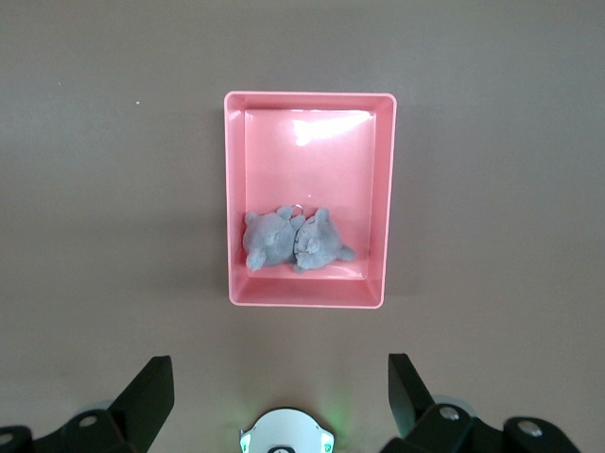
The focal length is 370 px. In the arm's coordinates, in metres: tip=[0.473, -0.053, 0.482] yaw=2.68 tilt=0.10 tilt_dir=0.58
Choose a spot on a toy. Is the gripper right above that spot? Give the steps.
Toy: at (288, 242)
Spot straight below the gripper: (309, 206)
Offset right in the picture ~ -0.033 m
Offset up in the picture ~ -0.050 m
Picture right, in the arm's axes = (cos(yaw), sin(yaw)) = (cos(2.68), sin(2.68)) = (-0.895, 0.445)
Picture up, in the arm's axes = (-sin(yaw), cos(yaw)) = (-0.445, -0.895)
Move = offset right * picture right + offset up * picture up = -0.033 * (-0.895, 0.445) + (-0.050) * (-0.445, -0.895) = (0.052, 0.030) m
New position = tip + move = (0.473, -0.053) + (0.052, 0.030) = (0.525, -0.023) m
Length of the move = sqrt(0.052**2 + 0.030**2) = 0.060 m
Lined up (within 0.02 m)? 0.060 >= 0.02, so no
